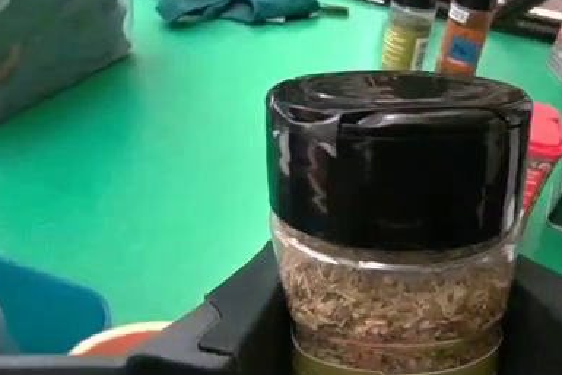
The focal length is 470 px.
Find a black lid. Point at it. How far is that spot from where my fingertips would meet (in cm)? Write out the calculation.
Where the fingertips would meet: at (384, 264), depth ≈ 11.0 cm
Black lid: at (399, 145), depth ≈ 6.3 cm
Forward = object depth − fingertip depth = 6.3 − 11.0 = -4.7 cm
Right of the fingertips ≈ -0.2 cm
Down from the fingertips ≈ -2.4 cm
Distance = √(forward² + right² + down²) = √((-4.7)² + (-0.2)² + (-2.4)²) = 5.3 cm
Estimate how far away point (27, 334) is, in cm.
20.3
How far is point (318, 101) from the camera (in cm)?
7.2
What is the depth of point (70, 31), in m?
0.41
